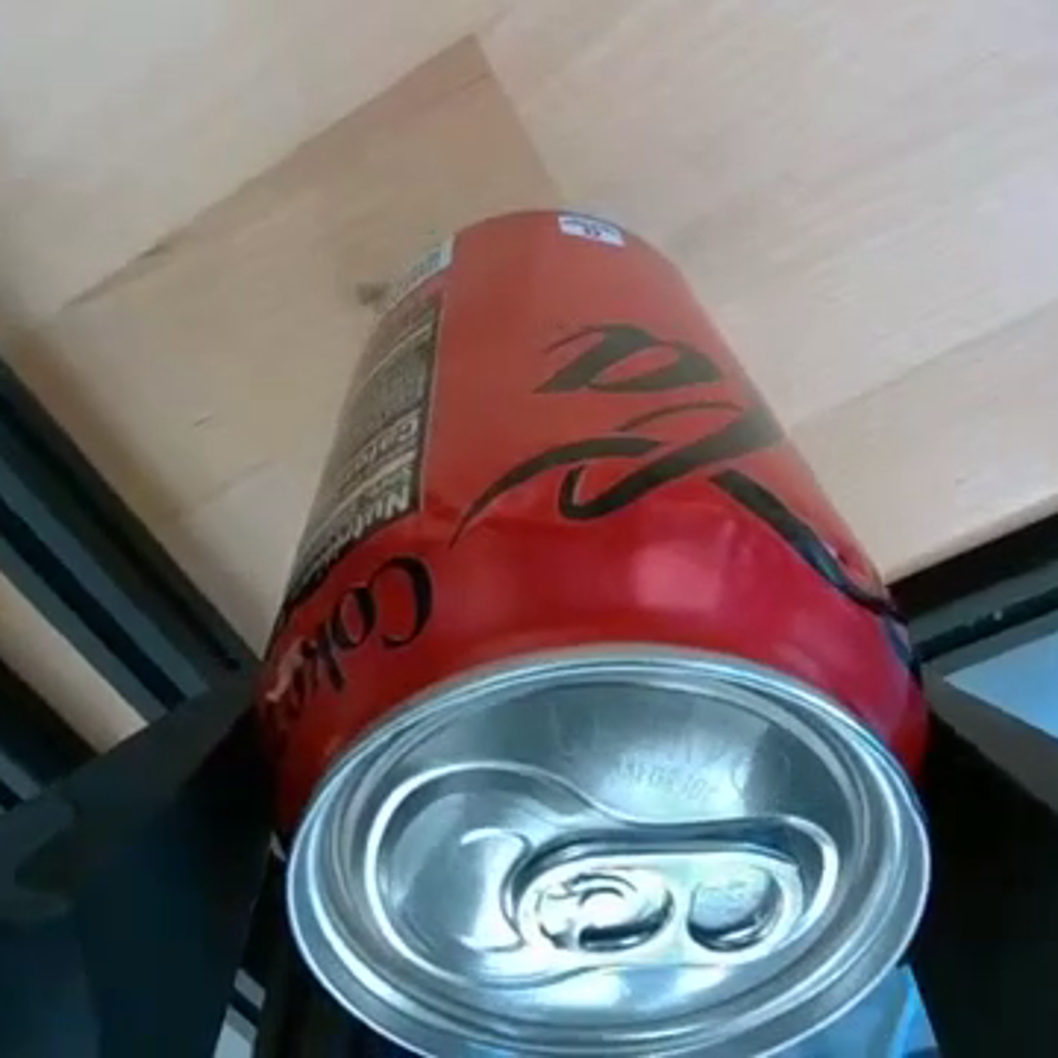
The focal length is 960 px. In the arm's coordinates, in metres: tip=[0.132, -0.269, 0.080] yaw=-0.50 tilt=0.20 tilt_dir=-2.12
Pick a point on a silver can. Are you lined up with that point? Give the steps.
Silver can: at (609, 856)
Going straight down, the gripper lands at: (533, 705)
Error right in the image ≈ 0.004 m
Error up in the image ≈ 0.012 m (measured in the arm's xy plane; from this camera angle, the point appears below the landing spot)
Image right, in the arm's axes = (cos(yaw), sin(yaw)) = (cos(-0.50), sin(-0.50)) = (0.878, -0.479)
Image up, in the arm's axes = (-sin(yaw), cos(yaw)) = (0.479, 0.878)
Move = error right × image right + error up × image up = 0.004 × (0.878, -0.479) + 0.012 × (0.479, 0.878) = (0.009, 0.009) m
Goal = tip + move = (0.132, -0.269) + (0.009, 0.009) = (0.141, -0.260) m
Distance to move = √(0.009² + 0.009²) = 0.013 m
Lined up (within 0.02 m)? 0.013 < 0.02, so yes
